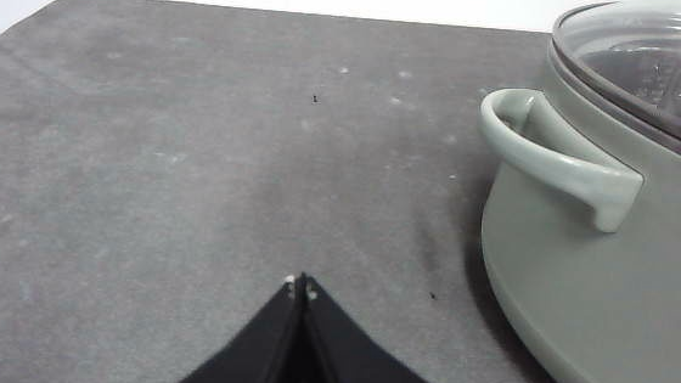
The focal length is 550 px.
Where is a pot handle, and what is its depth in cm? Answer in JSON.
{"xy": [598, 180], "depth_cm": 19.2}
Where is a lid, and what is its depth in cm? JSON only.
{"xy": [614, 67], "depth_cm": 30.0}
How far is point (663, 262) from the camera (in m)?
0.19
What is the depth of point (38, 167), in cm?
39.1
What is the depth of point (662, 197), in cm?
18.6
